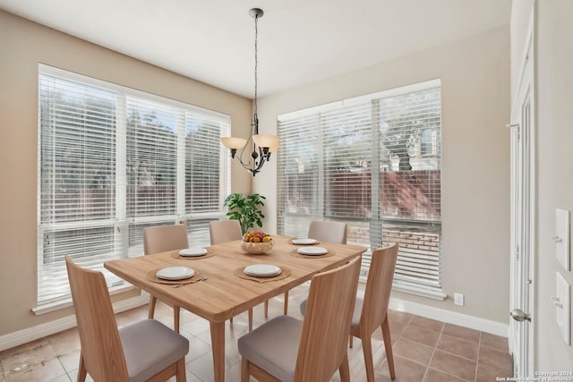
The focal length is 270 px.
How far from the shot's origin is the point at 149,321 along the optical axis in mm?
1690

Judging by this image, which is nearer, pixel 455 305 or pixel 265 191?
pixel 455 305

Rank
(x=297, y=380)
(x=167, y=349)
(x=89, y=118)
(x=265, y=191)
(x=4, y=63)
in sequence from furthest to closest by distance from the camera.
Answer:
(x=265, y=191), (x=89, y=118), (x=4, y=63), (x=167, y=349), (x=297, y=380)

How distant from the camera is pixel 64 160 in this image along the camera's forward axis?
2648 mm

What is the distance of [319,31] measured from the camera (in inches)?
102

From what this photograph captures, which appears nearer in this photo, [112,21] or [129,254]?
[112,21]

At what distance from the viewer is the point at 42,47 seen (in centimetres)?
251

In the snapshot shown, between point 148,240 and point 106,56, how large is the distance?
6.81ft

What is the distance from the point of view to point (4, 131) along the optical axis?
2.31 m

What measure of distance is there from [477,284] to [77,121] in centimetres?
430

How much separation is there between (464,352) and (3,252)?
13.1 feet

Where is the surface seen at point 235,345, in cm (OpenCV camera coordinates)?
(-45, 136, 236)

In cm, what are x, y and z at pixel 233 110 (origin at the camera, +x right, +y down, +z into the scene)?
(-84, -128, 427)

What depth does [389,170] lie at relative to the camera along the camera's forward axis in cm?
314

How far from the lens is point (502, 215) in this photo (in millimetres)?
2473

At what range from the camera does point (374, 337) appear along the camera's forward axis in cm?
249

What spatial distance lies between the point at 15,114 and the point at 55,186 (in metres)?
0.69

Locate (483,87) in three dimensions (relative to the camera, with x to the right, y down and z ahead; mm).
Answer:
(1877, -992, 2570)

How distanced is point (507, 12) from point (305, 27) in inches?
67.7

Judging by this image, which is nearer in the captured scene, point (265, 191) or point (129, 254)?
point (129, 254)

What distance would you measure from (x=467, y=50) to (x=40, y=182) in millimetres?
4289

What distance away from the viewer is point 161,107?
11.3ft

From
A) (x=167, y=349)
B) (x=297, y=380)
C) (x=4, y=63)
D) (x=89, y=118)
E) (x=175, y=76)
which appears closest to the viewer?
(x=297, y=380)
